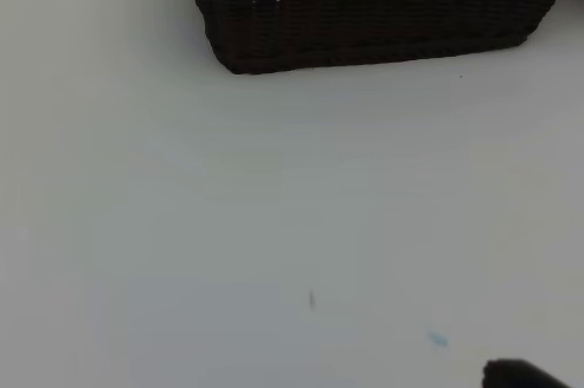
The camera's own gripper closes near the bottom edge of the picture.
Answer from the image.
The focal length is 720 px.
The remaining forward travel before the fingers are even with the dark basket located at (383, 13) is 37.9 cm.
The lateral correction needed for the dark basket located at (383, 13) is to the right.
